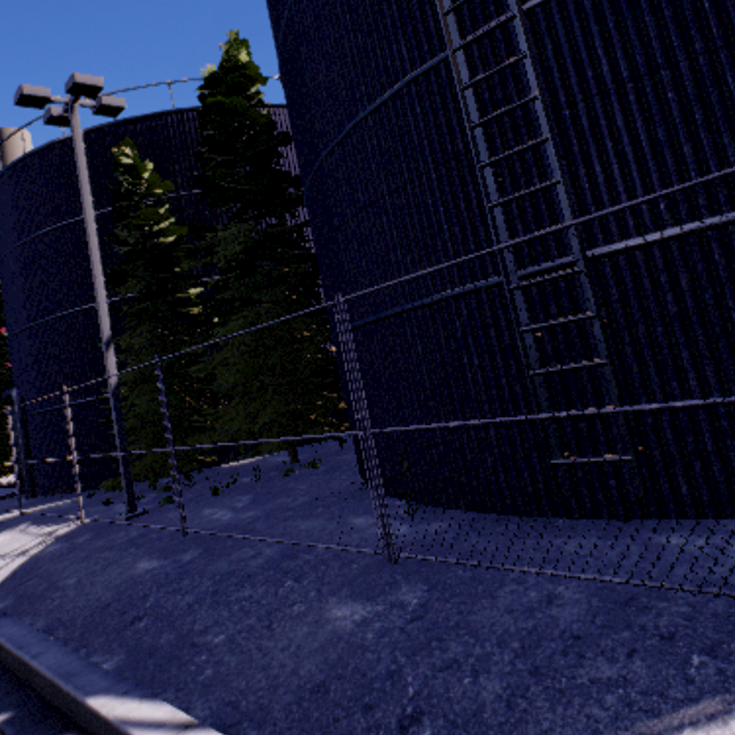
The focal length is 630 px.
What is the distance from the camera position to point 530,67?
667 cm

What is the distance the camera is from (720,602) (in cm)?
505

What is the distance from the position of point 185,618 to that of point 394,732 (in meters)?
3.91

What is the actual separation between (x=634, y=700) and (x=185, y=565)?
6.77m

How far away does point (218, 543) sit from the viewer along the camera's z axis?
34.0 ft

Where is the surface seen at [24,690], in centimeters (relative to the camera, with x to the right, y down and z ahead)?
(-321, 295, 644)

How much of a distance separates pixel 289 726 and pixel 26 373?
72.1ft

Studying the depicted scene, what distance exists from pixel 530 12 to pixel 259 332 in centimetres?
1078

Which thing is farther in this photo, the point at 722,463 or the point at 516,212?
the point at 516,212

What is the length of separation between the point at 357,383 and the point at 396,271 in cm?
253

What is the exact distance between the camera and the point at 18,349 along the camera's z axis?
23.9m

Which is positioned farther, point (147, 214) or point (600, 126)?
point (147, 214)

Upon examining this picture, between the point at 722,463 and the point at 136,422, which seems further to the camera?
the point at 136,422

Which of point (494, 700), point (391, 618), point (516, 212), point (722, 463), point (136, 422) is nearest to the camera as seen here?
point (494, 700)

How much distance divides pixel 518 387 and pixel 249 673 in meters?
4.27

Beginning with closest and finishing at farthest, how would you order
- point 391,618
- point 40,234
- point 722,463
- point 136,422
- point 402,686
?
1. point 402,686
2. point 391,618
3. point 722,463
4. point 136,422
5. point 40,234

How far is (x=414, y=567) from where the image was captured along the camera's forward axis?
7.31 m

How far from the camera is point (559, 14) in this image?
22.3 feet

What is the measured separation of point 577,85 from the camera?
22.3 feet

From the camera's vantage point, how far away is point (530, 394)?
7896 mm

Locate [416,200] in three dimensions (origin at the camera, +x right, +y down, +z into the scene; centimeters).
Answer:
(70, -242, 873)

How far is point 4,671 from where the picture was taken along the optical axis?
7.06 meters

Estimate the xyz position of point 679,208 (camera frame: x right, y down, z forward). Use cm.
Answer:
(328, -170, 642)
